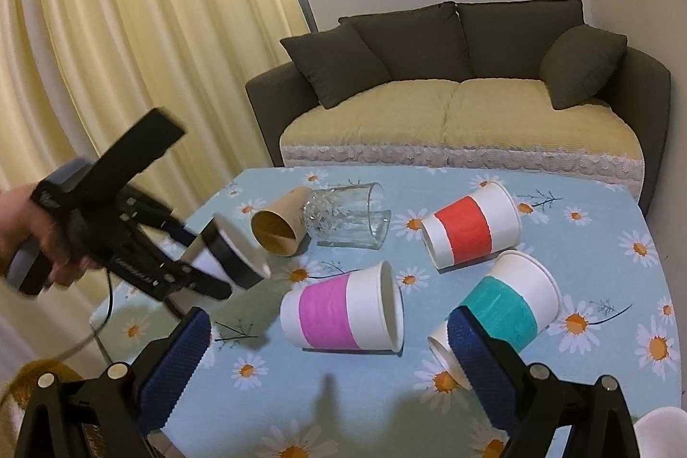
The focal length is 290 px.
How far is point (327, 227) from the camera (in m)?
0.356
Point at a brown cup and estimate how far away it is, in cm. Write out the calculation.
Position in the image: (267, 226)
Opposite edges: (275, 254), (282, 196)
Span in the image = √((282 − 275)² + (254 − 196)²) = 58 px
Actual span ≈ 7.8 cm
Distance from the camera = focal length × actual span ÷ span in the image = 290 × 7.8 ÷ 58 = 39.0 cm
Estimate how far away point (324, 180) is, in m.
0.518
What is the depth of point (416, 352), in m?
0.224
